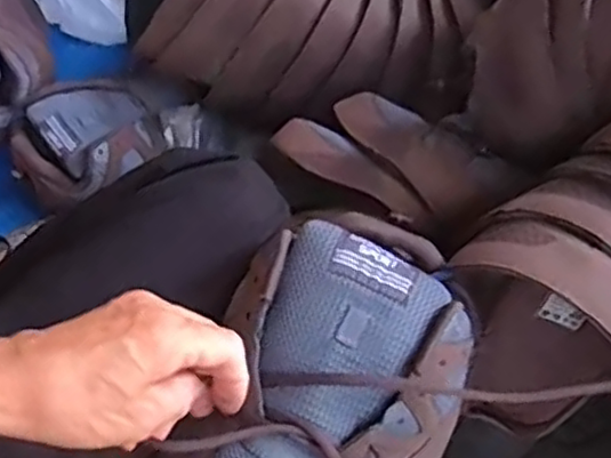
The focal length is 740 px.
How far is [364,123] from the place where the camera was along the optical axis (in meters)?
0.600

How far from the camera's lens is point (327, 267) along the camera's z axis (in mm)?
368

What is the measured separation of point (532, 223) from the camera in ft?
1.373

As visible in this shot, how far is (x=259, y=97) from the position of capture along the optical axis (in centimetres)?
70.1

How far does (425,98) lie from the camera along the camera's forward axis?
0.649m

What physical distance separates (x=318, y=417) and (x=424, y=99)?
1.194 feet

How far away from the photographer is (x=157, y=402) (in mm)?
307

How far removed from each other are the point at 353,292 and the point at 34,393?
0.159 meters

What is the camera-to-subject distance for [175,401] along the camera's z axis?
322mm

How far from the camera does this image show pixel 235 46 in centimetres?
68.2

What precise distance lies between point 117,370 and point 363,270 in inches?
5.34

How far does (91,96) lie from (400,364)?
48.5cm

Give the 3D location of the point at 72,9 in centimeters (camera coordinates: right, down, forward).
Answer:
(-25.8, -24.0, 82.4)

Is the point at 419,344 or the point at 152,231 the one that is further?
the point at 152,231

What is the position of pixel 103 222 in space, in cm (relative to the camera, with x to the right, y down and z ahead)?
(-12.2, -0.4, 43.9)

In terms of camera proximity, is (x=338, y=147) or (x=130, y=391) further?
(x=338, y=147)

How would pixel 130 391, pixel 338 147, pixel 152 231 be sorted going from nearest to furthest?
pixel 130 391, pixel 152 231, pixel 338 147

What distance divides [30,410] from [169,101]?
53.5 centimetres

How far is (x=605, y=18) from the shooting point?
479 millimetres

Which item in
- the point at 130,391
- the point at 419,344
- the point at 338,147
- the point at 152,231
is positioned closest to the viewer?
the point at 130,391

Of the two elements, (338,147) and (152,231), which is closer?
(152,231)

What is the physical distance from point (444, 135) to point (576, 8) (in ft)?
0.401

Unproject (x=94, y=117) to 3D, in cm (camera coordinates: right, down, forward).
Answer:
(-20.4, -10.6, 71.2)
